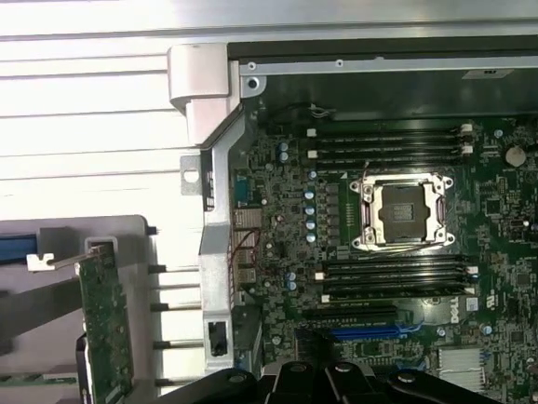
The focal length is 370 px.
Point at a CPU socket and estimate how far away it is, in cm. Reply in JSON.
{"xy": [402, 205], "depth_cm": 35.7}
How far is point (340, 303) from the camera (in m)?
0.360
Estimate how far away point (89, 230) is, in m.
0.369
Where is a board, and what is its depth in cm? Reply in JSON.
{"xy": [299, 265], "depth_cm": 35.9}
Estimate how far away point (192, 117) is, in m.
0.210
